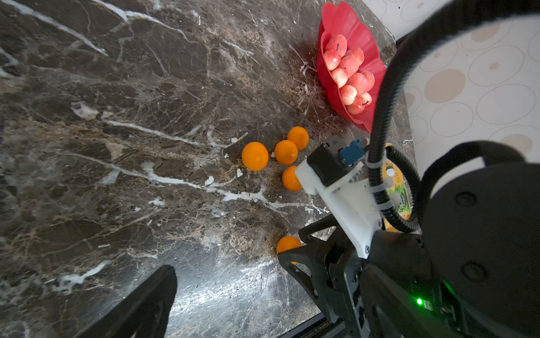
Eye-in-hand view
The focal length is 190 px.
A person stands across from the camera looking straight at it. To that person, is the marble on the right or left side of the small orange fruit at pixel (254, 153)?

Right

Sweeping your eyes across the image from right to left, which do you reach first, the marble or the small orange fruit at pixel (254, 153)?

The small orange fruit

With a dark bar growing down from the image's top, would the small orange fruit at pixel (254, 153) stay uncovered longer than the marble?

Yes

